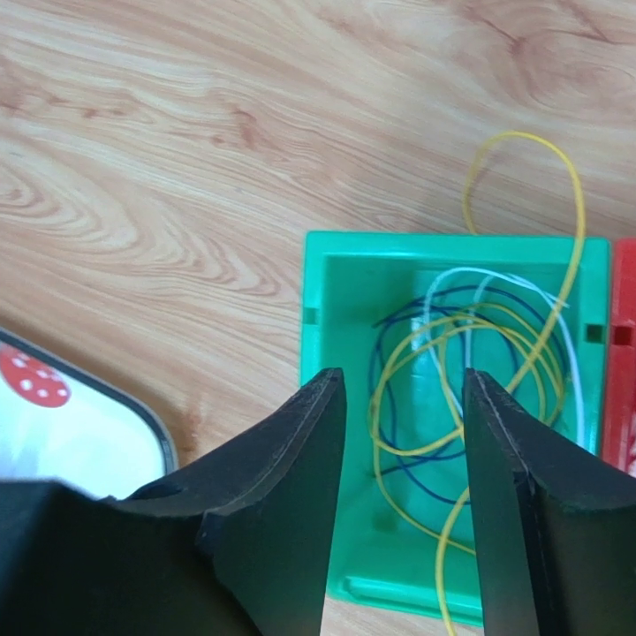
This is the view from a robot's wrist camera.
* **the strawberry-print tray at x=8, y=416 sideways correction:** 0.264 m to the left
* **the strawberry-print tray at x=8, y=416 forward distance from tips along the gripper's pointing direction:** 0.106 m
